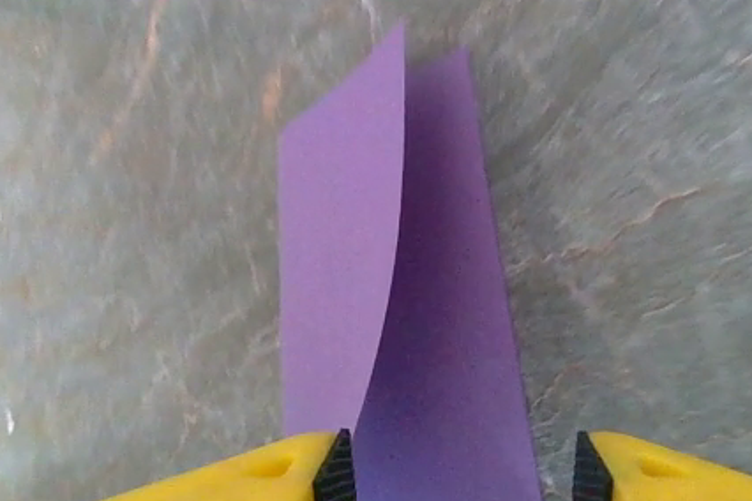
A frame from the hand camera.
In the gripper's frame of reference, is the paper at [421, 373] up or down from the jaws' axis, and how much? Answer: Down by 2.4in.
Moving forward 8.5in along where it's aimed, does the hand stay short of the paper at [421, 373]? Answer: Nope.
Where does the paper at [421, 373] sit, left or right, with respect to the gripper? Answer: left
